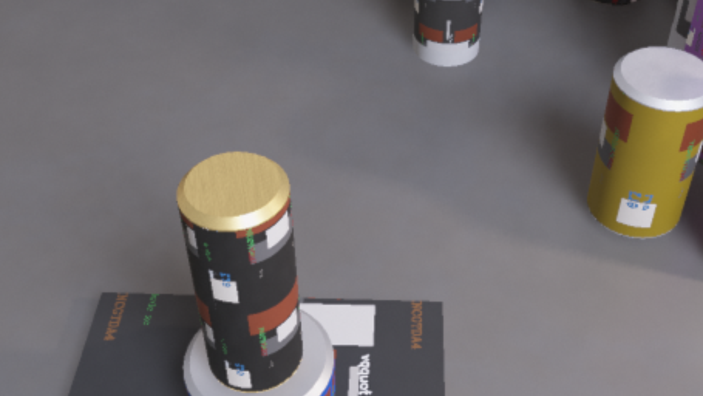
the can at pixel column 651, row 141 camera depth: 23.4 in
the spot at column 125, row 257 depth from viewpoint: 25.8 in
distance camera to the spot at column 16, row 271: 25.5 in
